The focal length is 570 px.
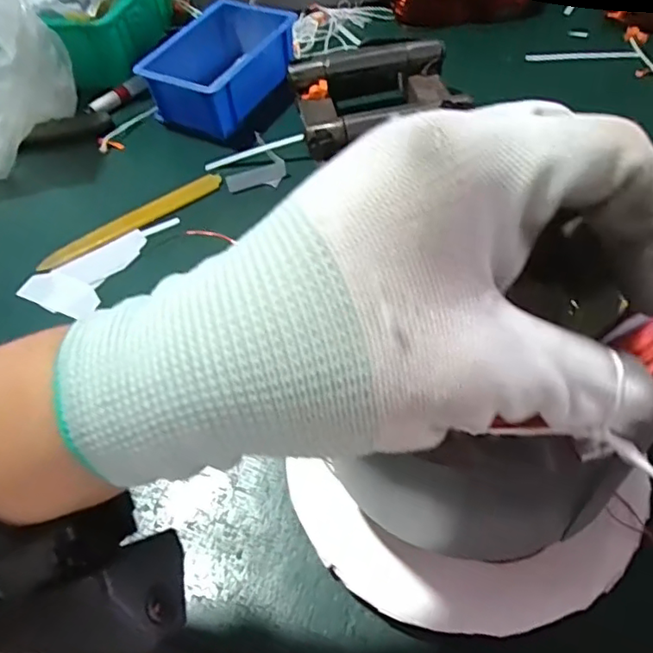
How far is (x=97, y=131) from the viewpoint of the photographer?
0.55 m

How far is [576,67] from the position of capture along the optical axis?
1.859 feet

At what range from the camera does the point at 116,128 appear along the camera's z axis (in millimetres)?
557

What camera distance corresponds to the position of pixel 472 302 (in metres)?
0.13

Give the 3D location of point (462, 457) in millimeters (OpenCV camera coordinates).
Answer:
(47, 45, 195)

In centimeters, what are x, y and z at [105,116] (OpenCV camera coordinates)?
(-21.7, -20.7, 56.6)

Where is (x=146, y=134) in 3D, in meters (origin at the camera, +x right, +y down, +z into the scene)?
(-0.178, -0.189, 0.568)

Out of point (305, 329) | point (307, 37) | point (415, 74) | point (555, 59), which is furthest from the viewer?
point (307, 37)

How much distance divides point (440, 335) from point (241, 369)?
1.74 inches

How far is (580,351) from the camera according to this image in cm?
14.5

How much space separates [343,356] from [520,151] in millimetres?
62

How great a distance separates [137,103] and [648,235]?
0.57 meters

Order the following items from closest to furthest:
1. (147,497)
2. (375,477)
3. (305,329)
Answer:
(305,329) → (375,477) → (147,497)

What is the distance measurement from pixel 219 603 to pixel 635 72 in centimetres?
58.5

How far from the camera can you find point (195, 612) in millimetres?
299

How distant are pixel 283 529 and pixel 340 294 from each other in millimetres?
239

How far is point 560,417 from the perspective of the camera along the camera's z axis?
0.15 m

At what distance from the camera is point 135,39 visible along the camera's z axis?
0.61 meters

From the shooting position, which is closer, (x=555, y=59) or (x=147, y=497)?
(x=147, y=497)

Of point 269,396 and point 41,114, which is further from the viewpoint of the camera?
point 41,114

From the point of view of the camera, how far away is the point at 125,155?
1.832ft

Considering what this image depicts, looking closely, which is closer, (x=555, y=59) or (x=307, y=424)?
(x=307, y=424)

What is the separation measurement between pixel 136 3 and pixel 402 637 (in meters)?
0.63
